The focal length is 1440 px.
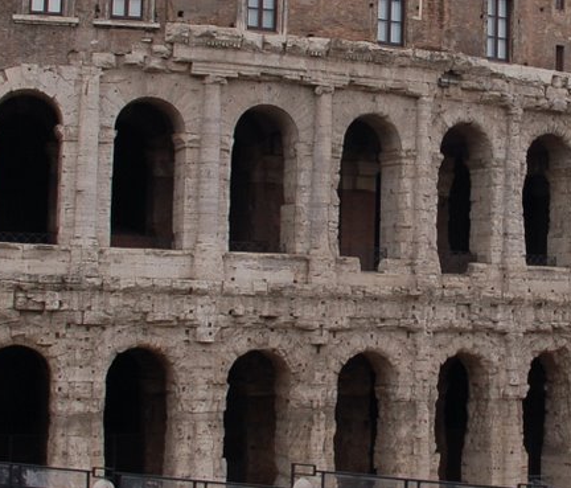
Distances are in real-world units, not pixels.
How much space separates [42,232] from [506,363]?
39.4 feet

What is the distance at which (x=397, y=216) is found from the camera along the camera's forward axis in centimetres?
3553

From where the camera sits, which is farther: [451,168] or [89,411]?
[451,168]

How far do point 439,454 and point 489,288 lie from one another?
437 centimetres

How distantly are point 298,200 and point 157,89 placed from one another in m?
4.22

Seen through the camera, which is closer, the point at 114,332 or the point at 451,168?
the point at 114,332

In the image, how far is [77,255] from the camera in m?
31.9

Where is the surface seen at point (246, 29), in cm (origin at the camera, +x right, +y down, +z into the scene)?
(-91, -504, 3374)

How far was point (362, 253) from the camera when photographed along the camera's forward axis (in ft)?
122

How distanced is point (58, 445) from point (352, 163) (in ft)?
35.5

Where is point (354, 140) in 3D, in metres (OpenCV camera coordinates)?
(1.79, -2.67, 37.47)

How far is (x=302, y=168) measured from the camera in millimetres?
34004

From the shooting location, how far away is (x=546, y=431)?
129 feet

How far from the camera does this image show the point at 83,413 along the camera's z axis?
105 ft

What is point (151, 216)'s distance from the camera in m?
35.5

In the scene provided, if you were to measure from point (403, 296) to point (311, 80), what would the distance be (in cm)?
567

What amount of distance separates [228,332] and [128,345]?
7.55ft

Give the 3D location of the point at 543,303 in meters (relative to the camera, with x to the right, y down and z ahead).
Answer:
(6.57, 1.49, 37.73)

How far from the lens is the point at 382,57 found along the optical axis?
34.8 meters

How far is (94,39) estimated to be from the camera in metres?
32.5
